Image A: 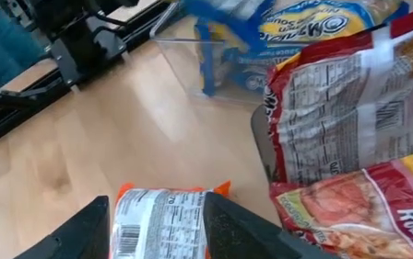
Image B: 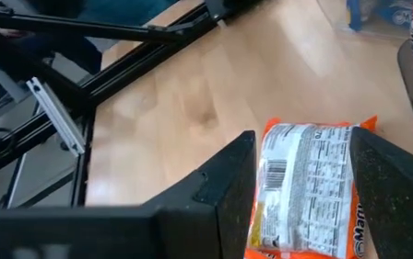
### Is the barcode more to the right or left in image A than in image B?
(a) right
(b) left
(b)

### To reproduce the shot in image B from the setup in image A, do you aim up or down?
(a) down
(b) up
(a)

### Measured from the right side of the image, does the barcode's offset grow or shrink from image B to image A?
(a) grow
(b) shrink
(a)

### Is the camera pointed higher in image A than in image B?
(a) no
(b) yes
(b)

